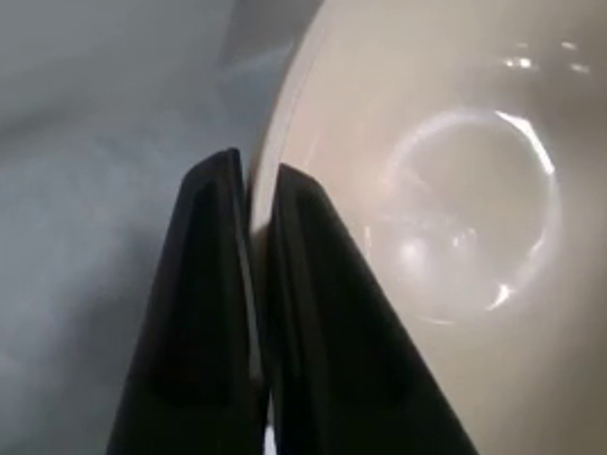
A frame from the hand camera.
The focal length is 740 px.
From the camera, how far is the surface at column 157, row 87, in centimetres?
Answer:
49.1 centimetres
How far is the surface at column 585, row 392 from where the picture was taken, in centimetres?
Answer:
18.1 centimetres
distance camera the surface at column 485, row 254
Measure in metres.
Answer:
0.188 metres
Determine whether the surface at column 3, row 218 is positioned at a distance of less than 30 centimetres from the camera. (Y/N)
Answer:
N
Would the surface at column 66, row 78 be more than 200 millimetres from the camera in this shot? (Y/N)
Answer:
Y
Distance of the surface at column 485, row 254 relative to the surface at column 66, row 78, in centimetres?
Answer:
28.0 centimetres
